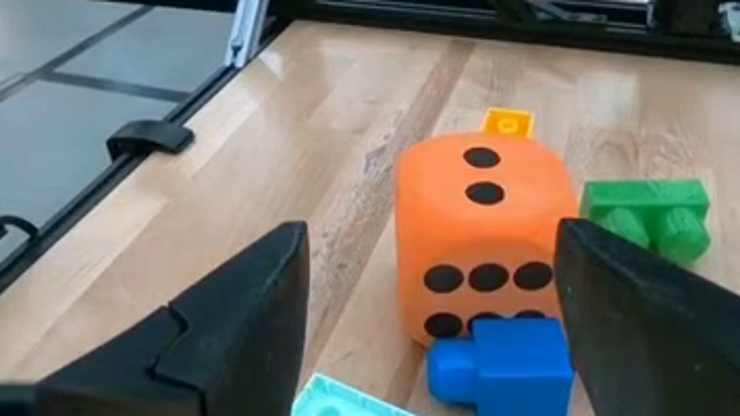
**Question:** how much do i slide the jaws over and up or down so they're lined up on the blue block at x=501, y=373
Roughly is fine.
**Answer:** 5 cm to the right, then 13 cm down

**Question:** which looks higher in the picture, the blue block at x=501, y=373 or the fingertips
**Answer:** The fingertips

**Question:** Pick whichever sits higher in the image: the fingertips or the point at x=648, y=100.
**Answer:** The point at x=648, y=100

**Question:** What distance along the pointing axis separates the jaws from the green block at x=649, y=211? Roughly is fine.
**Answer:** 22 cm

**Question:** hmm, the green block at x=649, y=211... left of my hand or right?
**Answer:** Right

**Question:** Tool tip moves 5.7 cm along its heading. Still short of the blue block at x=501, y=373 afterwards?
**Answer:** Yes

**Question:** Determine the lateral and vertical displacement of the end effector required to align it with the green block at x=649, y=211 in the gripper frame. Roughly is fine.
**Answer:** 14 cm to the right, then 11 cm down

